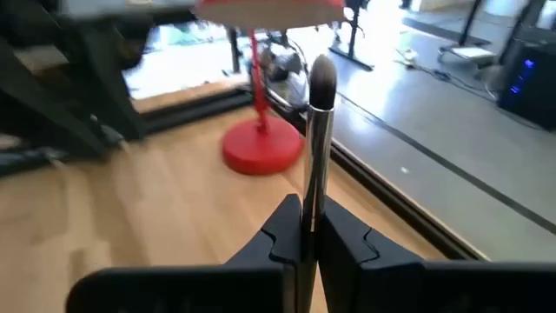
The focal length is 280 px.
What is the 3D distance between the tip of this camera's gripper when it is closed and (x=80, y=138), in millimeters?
137

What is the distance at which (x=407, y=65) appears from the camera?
303.4 cm

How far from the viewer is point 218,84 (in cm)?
70.2

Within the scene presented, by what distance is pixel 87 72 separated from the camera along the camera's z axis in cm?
18.6

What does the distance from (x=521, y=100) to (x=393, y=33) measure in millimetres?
2035

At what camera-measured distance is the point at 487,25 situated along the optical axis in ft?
12.046

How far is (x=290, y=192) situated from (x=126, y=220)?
24.0cm

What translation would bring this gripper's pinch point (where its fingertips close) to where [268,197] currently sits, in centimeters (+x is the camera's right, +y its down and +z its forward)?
(-3.3, 4.4, 32.1)

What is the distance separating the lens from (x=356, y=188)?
446 millimetres

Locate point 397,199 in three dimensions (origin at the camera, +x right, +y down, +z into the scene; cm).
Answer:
(16.5, 6.2, 40.8)

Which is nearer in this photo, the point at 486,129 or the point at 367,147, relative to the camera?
the point at 367,147

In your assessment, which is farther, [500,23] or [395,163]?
[500,23]

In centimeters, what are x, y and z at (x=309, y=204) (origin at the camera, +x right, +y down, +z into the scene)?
(0.8, 1.5, 8.5)

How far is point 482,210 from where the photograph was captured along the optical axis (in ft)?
4.991

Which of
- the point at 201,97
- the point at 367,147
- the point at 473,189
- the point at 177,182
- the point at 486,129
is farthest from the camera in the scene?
the point at 486,129

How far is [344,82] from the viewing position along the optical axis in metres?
2.753

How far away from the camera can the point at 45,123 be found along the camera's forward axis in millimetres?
154

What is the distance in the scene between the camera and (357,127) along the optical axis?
215.8 cm

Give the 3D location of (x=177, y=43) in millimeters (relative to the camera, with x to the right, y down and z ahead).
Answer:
(-1240, -1326, 3278)

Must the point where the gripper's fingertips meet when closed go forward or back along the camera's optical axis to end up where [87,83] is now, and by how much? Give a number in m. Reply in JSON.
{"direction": "forward", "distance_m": 0.080}

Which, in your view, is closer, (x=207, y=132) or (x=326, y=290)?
(x=326, y=290)

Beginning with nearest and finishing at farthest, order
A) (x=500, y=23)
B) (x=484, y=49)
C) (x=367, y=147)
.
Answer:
1. (x=367, y=147)
2. (x=484, y=49)
3. (x=500, y=23)

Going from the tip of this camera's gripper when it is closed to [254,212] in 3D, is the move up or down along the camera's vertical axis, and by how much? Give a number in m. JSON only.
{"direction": "down", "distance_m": 0.063}

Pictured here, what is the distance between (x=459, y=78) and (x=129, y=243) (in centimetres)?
317.5

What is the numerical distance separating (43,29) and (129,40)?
0.060 m

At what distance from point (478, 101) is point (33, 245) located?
9.749 ft

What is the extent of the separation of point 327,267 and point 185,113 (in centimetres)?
57.3
